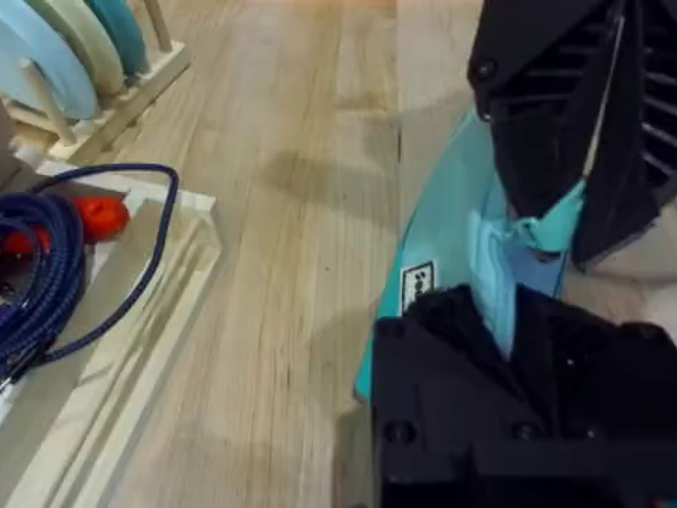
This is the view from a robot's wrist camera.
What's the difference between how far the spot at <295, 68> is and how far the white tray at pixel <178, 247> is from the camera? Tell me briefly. The spot at <295, 68> is 0.135 metres farther back.
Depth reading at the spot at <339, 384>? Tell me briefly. Around 0.249 metres.
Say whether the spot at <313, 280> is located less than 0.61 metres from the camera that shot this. Yep
